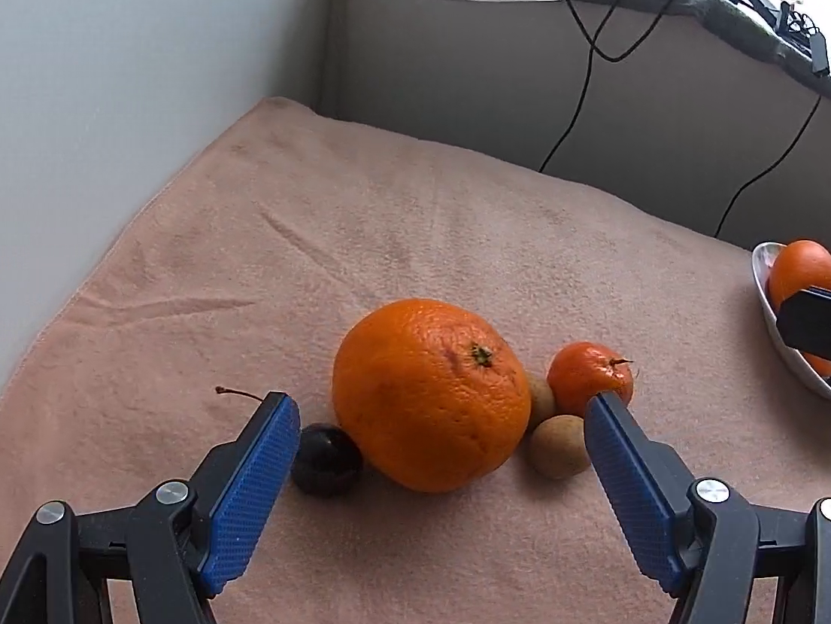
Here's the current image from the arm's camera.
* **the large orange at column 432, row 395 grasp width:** 6.3 cm.
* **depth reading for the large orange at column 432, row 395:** 13.8 cm.
